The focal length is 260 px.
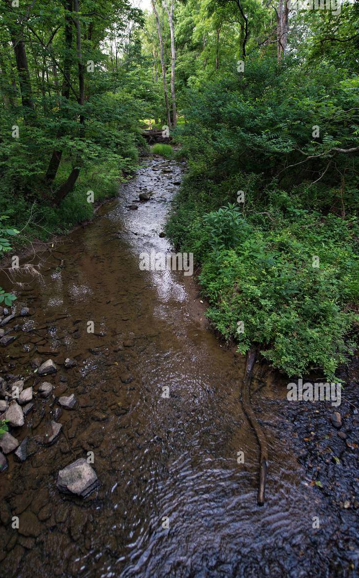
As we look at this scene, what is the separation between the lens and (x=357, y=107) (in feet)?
20.9

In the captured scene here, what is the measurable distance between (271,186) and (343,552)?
28.5 ft

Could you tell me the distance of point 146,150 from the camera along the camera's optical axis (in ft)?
69.9

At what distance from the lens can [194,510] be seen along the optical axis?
10.2 ft

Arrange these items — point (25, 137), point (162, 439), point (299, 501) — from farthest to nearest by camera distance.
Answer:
1. point (25, 137)
2. point (162, 439)
3. point (299, 501)

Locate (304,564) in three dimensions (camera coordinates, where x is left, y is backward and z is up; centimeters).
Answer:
(-123, -274, -273)

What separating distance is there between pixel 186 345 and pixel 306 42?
49.3 feet

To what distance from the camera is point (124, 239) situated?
9378 mm

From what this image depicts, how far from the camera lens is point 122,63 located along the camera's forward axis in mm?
8925

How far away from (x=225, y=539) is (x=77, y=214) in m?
9.90

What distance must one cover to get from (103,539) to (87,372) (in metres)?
2.29

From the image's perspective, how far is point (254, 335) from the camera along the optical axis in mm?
5060

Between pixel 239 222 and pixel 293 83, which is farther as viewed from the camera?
pixel 293 83

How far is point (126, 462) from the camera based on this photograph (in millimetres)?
3435

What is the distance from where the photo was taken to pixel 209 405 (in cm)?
423

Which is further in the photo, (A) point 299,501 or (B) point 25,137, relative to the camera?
(B) point 25,137

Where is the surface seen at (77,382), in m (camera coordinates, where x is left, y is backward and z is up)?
(1.72, -4.36, -1.56)

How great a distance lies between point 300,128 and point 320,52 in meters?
7.69

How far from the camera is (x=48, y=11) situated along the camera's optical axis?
610 cm

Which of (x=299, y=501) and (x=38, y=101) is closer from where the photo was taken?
(x=299, y=501)

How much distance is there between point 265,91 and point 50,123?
6.98 meters

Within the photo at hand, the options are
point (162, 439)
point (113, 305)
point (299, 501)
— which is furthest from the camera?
point (113, 305)

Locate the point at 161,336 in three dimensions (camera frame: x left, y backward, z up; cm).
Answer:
(39, -549, -97)
